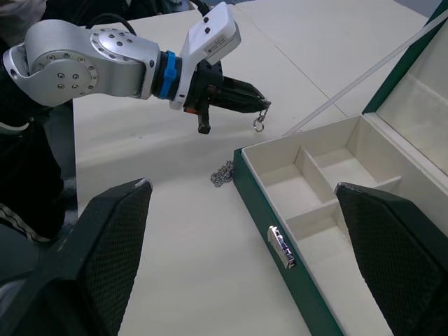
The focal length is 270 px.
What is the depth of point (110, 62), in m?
0.252
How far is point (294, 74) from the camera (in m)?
0.484
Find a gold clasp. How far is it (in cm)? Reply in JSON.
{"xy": [281, 245], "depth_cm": 22.8}
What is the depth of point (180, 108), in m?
0.309
